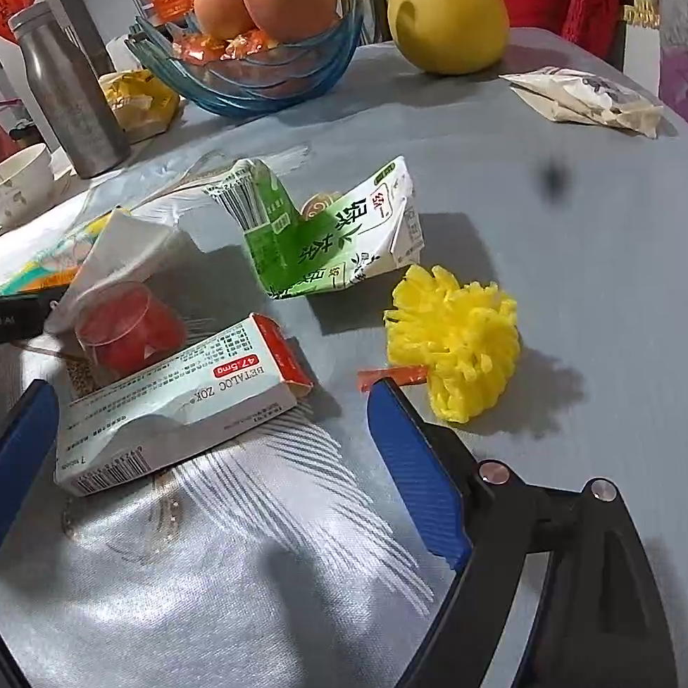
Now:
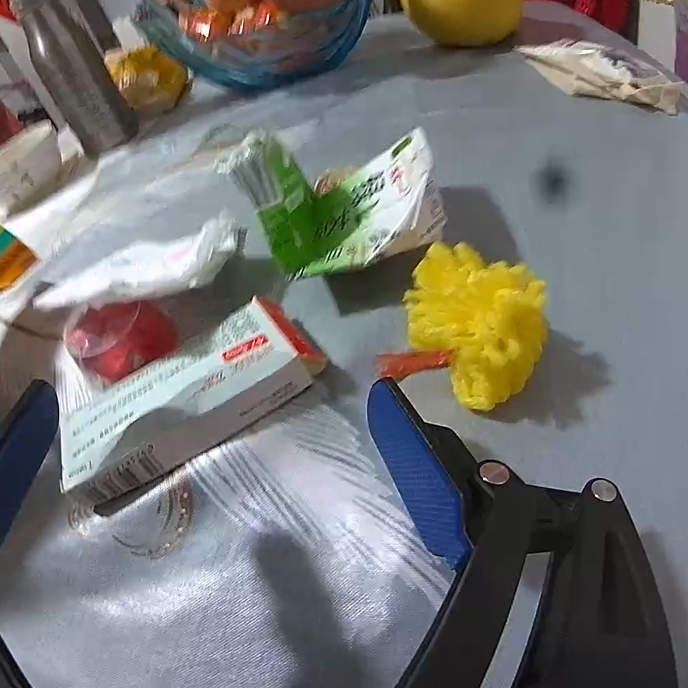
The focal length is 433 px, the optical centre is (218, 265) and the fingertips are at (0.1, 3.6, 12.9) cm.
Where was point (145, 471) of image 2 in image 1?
[133, 470]
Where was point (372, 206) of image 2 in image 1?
[355, 230]
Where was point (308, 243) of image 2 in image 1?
[293, 264]
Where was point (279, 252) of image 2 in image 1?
[265, 273]
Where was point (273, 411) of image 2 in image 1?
[259, 426]
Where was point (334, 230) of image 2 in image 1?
[319, 252]
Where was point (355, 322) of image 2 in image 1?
[336, 341]
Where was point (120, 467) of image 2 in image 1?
[109, 465]
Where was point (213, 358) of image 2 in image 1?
[204, 371]
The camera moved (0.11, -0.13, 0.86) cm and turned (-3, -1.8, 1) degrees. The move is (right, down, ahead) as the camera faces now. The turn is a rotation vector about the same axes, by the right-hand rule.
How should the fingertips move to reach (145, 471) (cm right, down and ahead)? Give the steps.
Match in image 1: (133, 470)
Lens distortion: too large to triangulate
Depth ≈ 14.3 cm
Right of the camera ≈ -2.6 cm
Down from the camera ≈ 7.5 cm
Offset = (right, down, depth) - fingertips = (-2.6, 7.5, 14.3) - (0.1, 3.6, 12.9) = (-2.7, 3.9, 1.4) cm
Between the fingers? no
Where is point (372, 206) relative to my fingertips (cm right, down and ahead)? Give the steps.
Match in image 1: (355, 230)
Lens distortion: small
With the camera's turn undone = (355, 230) rotated by (3, 1.8, -1) degrees = (370, 204)
Parallax in x = 370 - 372 = -2 px, too small to triangulate
Depth ≈ 15.9 cm
Right of the camera ≈ 6.0 cm
Down from the camera ≈ -2.3 cm
Offset = (right, down, depth) - fingertips = (6.0, -2.3, 15.9) - (0.1, 3.6, 12.9) = (5.9, -5.9, 3.0) cm
Between the fingers? no
